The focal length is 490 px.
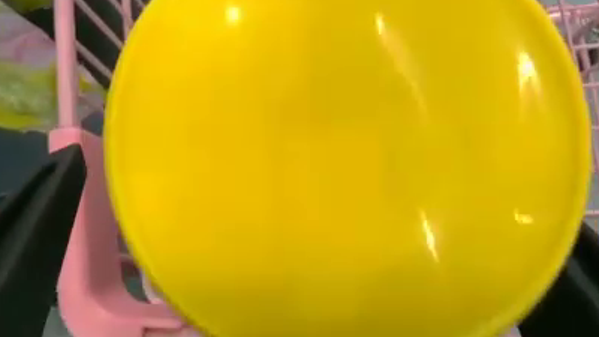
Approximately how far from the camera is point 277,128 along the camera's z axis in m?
0.066

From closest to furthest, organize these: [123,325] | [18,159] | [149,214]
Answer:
1. [149,214]
2. [123,325]
3. [18,159]

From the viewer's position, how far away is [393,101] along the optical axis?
0.222 ft

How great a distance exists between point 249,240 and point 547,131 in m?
0.042

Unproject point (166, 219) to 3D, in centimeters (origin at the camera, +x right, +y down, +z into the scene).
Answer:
(-1.7, 0.7, 6.2)

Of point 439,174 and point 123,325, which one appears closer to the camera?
point 439,174

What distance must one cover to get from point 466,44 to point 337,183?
26 mm

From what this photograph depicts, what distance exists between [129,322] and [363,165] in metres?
0.118

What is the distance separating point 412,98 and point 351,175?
0.044 ft

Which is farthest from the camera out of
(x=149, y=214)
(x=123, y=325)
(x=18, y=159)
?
(x=18, y=159)

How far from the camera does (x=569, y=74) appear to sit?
0.069 metres

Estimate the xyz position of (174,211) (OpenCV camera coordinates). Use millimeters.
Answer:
(-16, 6, 62)

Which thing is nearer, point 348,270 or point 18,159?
point 348,270

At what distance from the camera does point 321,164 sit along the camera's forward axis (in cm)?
6.6

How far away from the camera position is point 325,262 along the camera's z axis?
64 mm

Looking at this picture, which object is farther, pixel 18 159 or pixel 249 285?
pixel 18 159

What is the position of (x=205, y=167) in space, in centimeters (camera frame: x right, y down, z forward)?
(-1.2, 0.0, 6.4)

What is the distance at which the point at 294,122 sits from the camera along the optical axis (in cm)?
6.6

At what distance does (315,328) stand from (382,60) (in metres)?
0.037

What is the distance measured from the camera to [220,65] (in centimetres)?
6.6

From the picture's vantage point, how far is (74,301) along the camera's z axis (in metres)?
0.153

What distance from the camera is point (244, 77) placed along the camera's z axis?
0.216 feet
